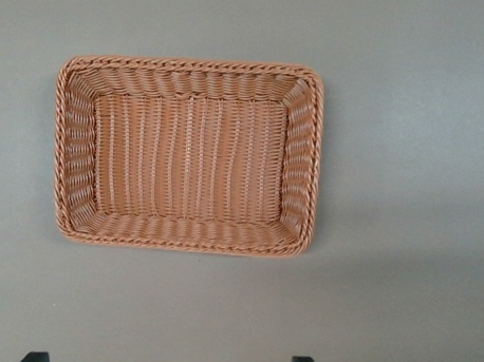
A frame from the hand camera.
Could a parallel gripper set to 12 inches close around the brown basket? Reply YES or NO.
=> YES.
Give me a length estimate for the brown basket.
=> Around 13.6 inches.
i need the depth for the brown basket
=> Around 21.7 inches.
